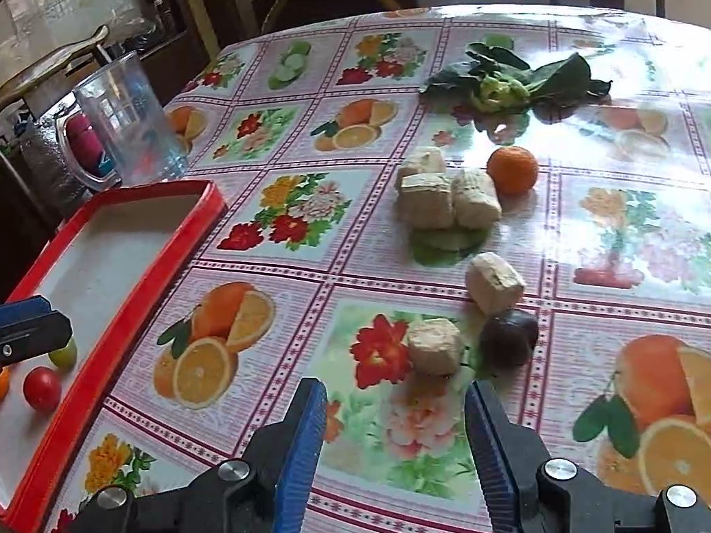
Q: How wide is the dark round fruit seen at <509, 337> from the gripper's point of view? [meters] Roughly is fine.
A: Roughly 0.03 m.
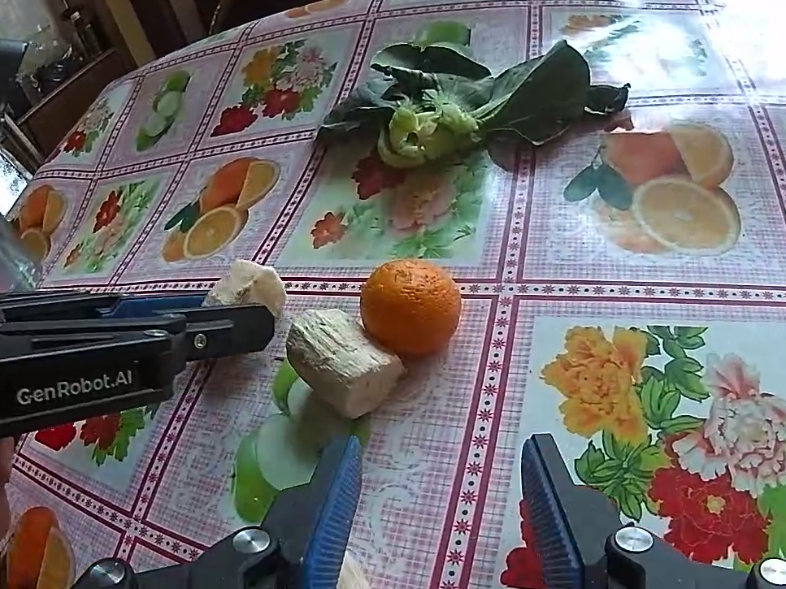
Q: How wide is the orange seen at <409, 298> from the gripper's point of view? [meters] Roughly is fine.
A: Roughly 0.03 m.
